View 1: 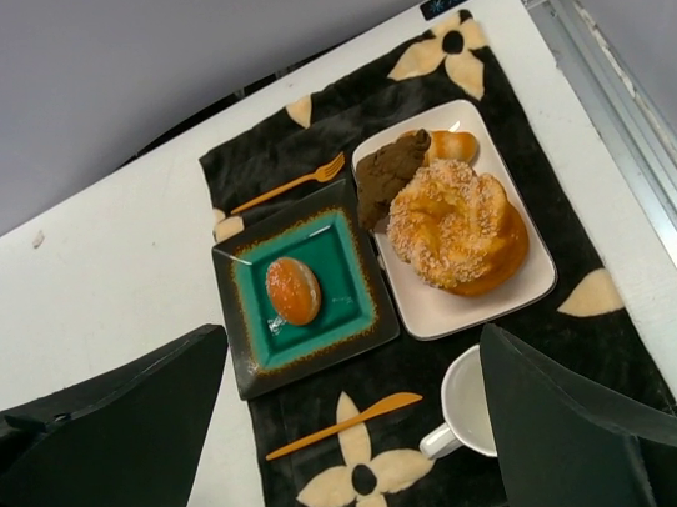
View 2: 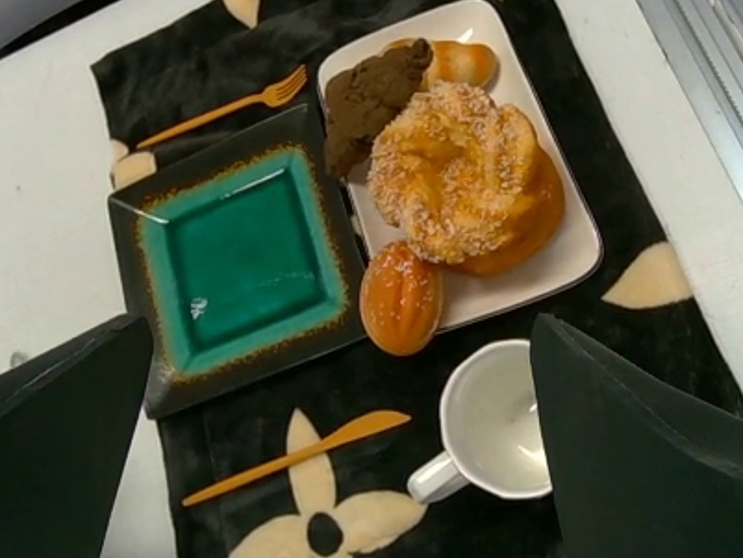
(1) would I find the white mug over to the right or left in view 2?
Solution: Right.
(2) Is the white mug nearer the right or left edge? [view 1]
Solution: Right.
